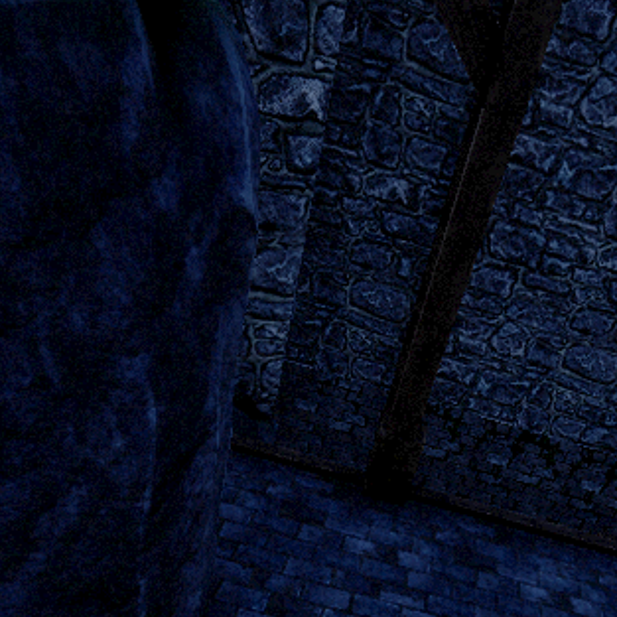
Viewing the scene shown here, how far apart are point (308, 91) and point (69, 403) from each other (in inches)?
169

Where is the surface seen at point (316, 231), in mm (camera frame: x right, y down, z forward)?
(164, -919, 8333)

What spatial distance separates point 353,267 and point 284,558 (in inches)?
177

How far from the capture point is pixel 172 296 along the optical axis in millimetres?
3279

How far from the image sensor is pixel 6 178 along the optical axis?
2.77 m

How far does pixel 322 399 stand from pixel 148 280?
6369 millimetres

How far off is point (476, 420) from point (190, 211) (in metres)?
6.54

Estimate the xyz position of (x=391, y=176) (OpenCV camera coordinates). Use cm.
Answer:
(104, -153, 781)

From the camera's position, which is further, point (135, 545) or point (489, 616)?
point (489, 616)

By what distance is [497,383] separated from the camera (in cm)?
848

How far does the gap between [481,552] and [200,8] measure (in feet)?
14.1

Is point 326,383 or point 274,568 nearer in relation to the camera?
point 274,568

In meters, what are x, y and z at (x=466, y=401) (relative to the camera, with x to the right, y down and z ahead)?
(2.27, 1.33, 8.71)

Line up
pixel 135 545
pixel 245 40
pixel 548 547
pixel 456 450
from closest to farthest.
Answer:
pixel 135 545 < pixel 548 547 < pixel 245 40 < pixel 456 450

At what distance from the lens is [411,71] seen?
24.0 feet

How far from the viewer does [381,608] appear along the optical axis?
4.37 metres

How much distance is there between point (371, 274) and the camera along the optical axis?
8355 mm

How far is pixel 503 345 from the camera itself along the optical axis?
8244 mm

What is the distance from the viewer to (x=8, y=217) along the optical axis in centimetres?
278

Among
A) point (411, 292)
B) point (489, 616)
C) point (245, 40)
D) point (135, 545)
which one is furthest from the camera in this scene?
point (411, 292)

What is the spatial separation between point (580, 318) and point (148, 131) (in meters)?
6.34

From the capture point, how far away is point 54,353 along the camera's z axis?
2.91m
